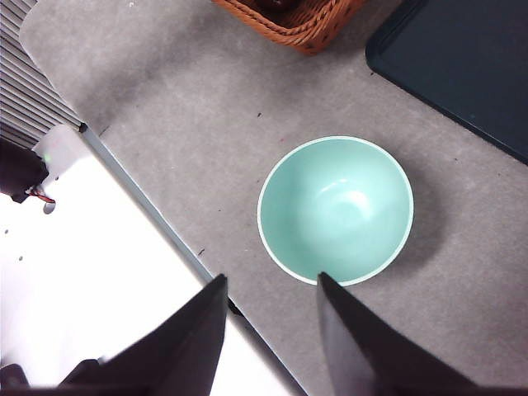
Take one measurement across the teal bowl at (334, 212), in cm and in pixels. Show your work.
Real span ≈ 11.7 cm
Edge pixels: (257, 210), (412, 210)
Span in the image = 412 - 257 = 155 px
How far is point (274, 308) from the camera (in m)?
0.332
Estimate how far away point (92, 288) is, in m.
0.402
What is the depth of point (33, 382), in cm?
39.0
